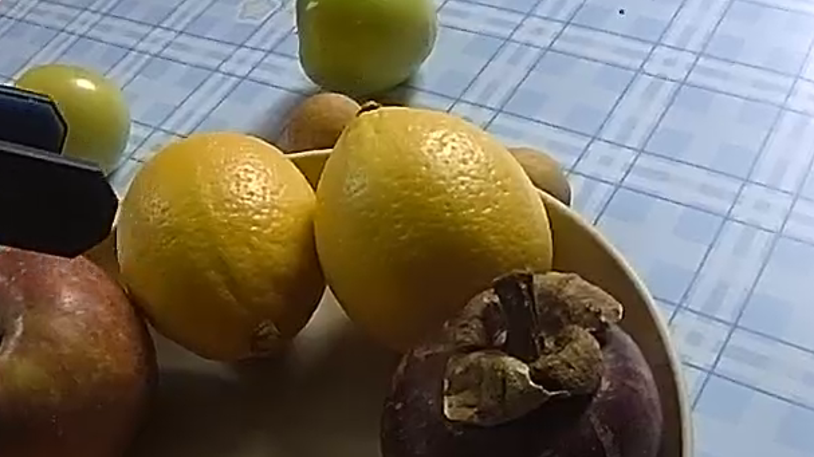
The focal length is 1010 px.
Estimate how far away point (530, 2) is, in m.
0.371
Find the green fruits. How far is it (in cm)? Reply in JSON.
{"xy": [366, 23], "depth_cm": 32.8}
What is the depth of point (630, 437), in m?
0.193
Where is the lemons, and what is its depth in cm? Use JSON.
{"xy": [433, 224], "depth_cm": 23.1}
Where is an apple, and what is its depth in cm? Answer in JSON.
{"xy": [38, 378], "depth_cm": 23.0}
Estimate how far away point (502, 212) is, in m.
0.235
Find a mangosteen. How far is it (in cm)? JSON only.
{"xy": [520, 418], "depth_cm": 18.9}
